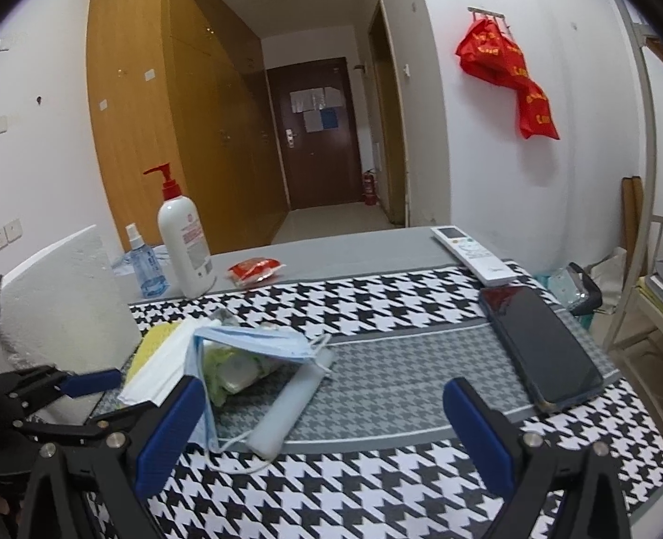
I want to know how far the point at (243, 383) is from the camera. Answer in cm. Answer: Approximately 20.0cm.
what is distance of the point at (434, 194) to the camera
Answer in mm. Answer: It's 1439mm away.
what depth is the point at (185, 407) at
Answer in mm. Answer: About 84mm.
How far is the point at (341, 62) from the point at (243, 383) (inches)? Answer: It's about 156.4in.
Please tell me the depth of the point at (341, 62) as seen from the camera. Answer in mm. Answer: 3022mm from the camera.
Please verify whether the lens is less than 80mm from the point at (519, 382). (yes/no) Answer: No.
